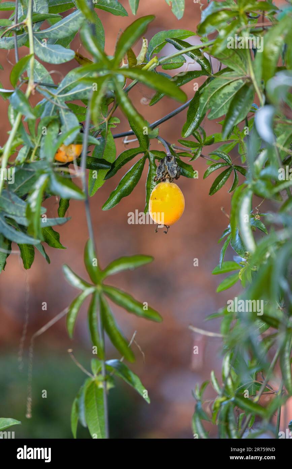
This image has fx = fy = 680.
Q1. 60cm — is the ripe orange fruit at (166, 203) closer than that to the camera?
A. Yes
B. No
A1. B

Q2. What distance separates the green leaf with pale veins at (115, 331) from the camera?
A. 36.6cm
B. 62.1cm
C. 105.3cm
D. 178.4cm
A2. B

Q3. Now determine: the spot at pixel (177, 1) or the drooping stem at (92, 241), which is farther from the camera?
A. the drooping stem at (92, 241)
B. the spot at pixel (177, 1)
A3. B

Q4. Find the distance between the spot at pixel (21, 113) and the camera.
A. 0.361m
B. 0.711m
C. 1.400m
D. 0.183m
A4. B

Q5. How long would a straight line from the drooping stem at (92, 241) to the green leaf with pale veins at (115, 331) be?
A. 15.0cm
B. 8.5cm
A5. B

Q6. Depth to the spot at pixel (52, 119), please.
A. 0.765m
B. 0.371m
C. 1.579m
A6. A

